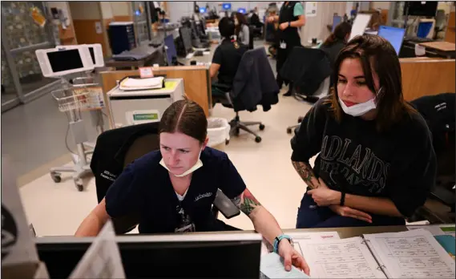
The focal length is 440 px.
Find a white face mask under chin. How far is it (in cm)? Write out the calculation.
Position in the image: (189, 170)
Edges: (167, 170), (202, 163)
Apparent size = sqrt((202 - 167)**2 + (170 - 163)**2) = 36 px
Actual size ~ 12.7 cm
Depth = focal length * actual size / apparent size = 440 * 12.7 / 36 = 155.2 cm
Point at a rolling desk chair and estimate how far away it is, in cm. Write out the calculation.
Position in the image: (129, 155)
Edges: (97, 142), (232, 217)
Apparent size = sqrt((232 - 97)**2 + (217 - 142)**2) = 154 px
Actual size ~ 62.8 cm
Depth = focal length * actual size / apparent size = 440 * 62.8 / 154 = 179.4 cm
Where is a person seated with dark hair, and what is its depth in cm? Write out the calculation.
Position in the image: (185, 188)
Edges: (124, 170), (307, 264)
Apparent size = sqrt((307 - 124)**2 + (264 - 170)**2) = 206 px
Actual size ~ 73.2 cm
Depth = focal length * actual size / apparent size = 440 * 73.2 / 206 = 156.3 cm
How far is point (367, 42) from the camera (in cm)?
153.7
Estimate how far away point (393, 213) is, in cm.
167.5
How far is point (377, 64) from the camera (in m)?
1.52
